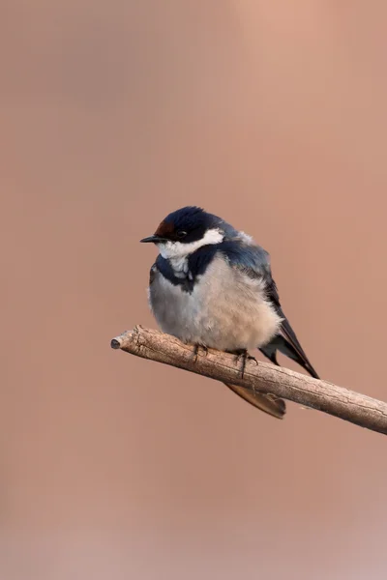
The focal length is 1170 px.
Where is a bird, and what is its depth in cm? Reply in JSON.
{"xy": [220, 295], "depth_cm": 58.3}
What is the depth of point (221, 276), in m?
0.585
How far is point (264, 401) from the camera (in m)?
0.595
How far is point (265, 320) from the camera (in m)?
0.603
